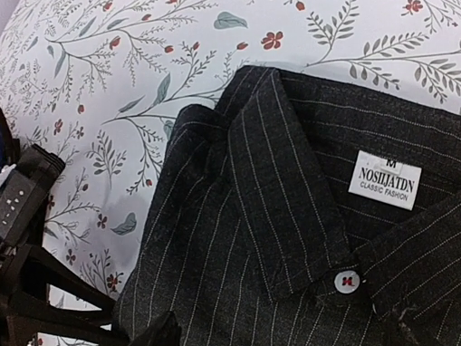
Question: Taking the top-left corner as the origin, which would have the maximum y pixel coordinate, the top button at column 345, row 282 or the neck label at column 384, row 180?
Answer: The top button

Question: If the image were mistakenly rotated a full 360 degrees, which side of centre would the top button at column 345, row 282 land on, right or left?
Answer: Right

